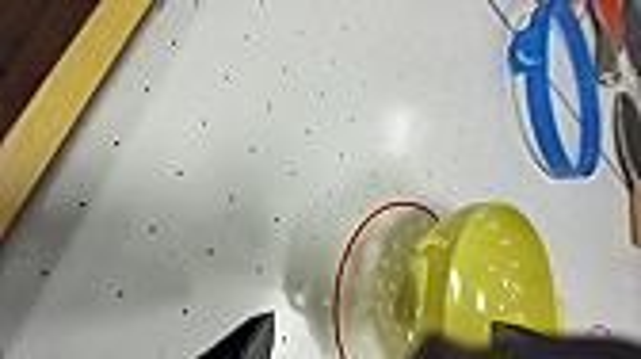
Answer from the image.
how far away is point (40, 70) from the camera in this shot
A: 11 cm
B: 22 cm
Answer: A
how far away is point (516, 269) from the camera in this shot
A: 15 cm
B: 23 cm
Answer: B
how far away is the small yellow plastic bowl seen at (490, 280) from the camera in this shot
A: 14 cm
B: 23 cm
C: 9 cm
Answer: B
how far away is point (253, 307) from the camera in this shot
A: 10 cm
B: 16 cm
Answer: B
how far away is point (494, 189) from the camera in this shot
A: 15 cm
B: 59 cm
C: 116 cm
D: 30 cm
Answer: D
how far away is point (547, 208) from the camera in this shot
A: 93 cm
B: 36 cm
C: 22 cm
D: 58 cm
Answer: B
